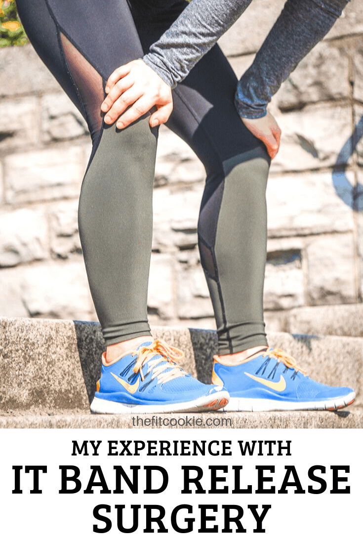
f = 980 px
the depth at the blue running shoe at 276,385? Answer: Maybe 6.0ft.
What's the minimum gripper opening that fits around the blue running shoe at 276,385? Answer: Something like 0.4ft.
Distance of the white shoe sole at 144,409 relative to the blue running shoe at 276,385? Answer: 0.9ft or so.
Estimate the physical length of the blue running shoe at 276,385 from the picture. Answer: 0.9ft, roughly.
